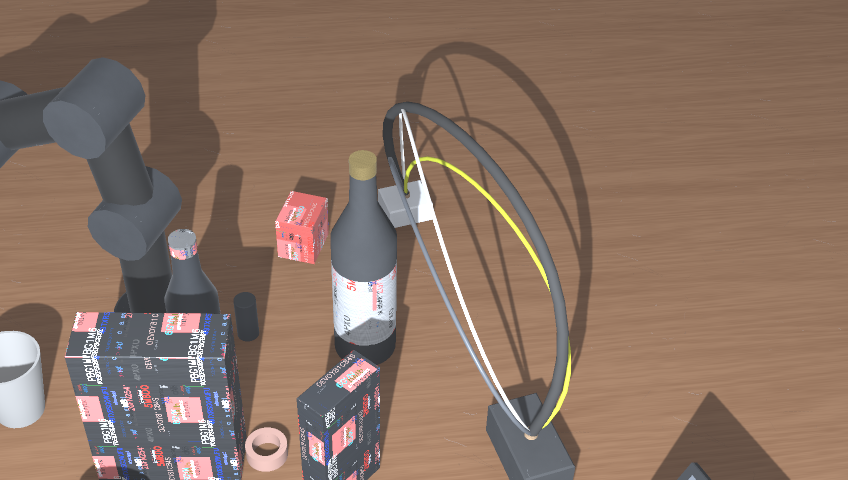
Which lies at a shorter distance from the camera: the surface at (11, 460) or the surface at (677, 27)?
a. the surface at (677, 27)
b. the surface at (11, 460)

b

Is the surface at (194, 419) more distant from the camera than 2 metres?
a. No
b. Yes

a

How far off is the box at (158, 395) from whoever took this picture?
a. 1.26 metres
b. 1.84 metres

a

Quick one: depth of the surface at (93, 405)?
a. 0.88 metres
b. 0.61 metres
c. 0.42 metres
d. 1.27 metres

d

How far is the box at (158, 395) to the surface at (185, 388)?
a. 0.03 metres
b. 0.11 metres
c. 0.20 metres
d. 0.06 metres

a

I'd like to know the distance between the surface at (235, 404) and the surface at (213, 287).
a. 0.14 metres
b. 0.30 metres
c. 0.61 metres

a

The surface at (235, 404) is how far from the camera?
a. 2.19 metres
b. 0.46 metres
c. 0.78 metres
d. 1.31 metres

d

